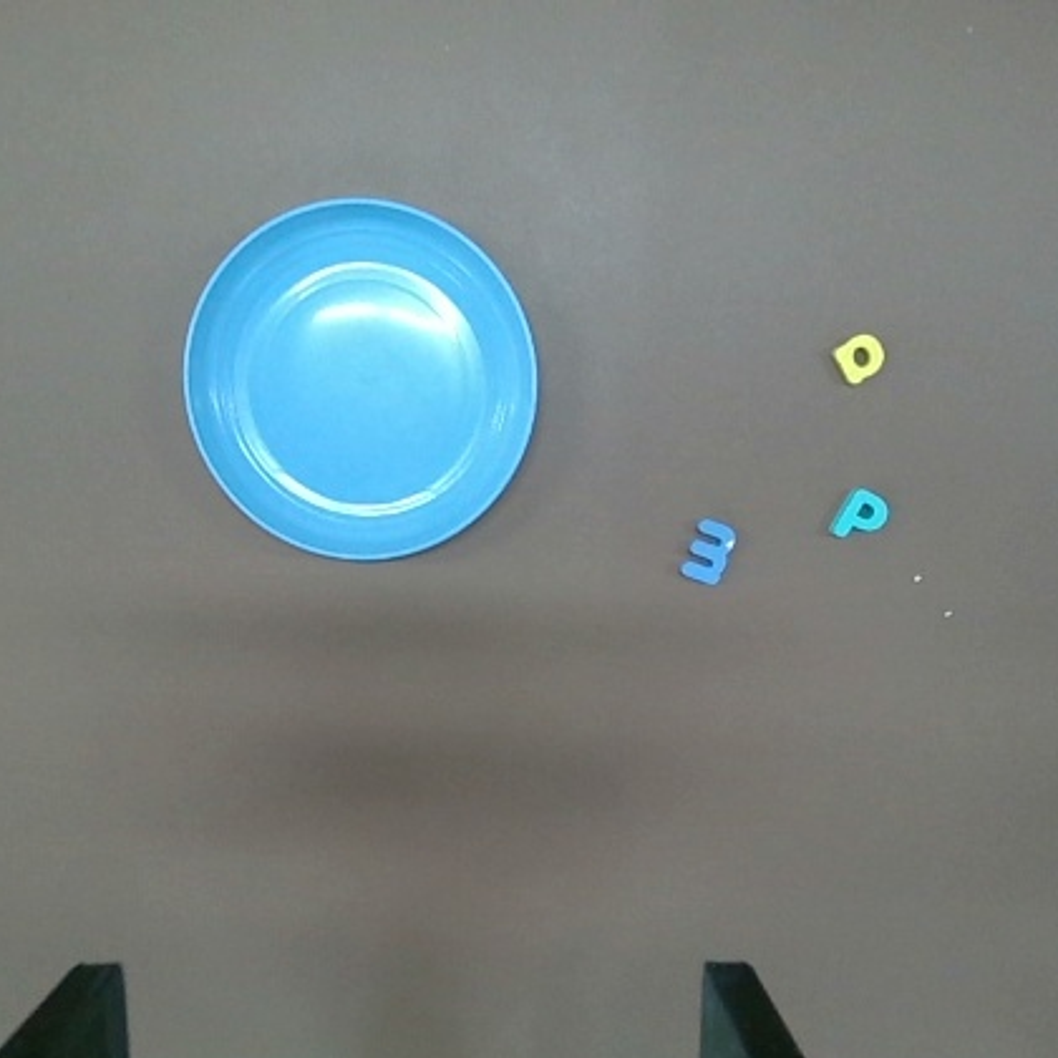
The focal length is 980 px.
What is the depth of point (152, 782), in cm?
62.5
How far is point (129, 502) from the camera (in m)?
0.584
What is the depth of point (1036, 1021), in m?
0.671
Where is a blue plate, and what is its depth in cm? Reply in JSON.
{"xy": [361, 364], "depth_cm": 56.3}
